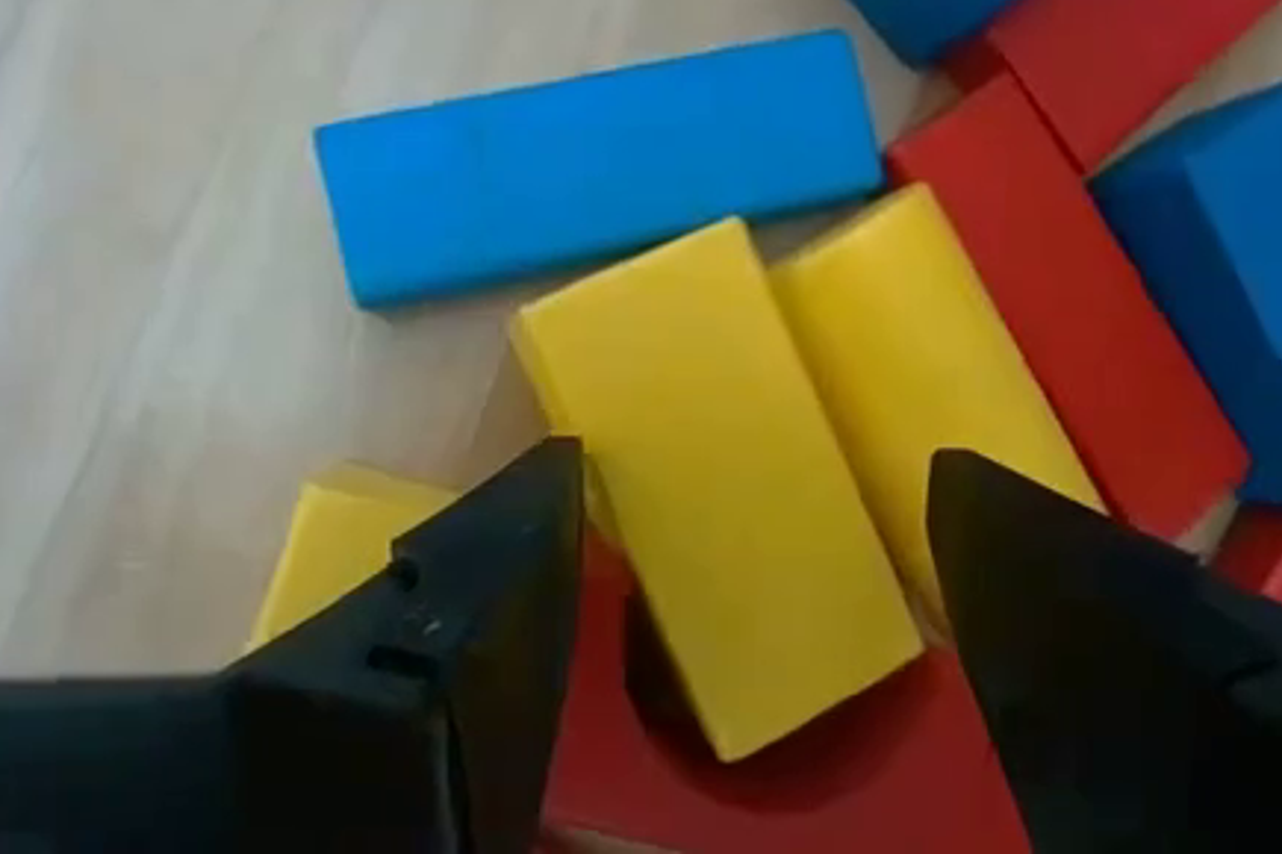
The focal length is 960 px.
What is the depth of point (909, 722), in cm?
12.3
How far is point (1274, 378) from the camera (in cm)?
13.7
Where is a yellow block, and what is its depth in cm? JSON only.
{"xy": [658, 354], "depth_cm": 11.3}
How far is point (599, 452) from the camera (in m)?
0.110
